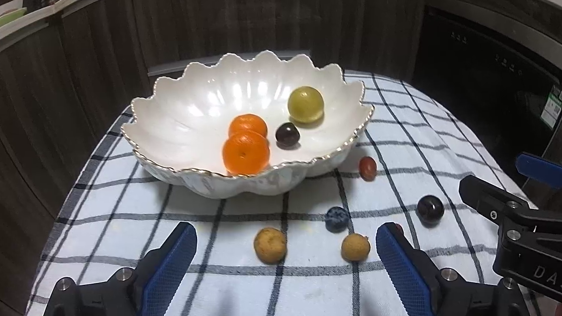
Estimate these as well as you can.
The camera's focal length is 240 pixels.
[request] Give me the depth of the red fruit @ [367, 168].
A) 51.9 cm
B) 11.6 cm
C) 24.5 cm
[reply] C
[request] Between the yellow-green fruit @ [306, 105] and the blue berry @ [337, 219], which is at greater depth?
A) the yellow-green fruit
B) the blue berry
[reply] A
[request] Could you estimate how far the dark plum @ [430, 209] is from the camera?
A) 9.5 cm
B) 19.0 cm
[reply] B
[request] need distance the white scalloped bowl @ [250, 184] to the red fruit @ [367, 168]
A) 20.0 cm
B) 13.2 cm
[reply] B
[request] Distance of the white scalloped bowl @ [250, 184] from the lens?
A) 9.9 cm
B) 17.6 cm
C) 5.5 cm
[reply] B
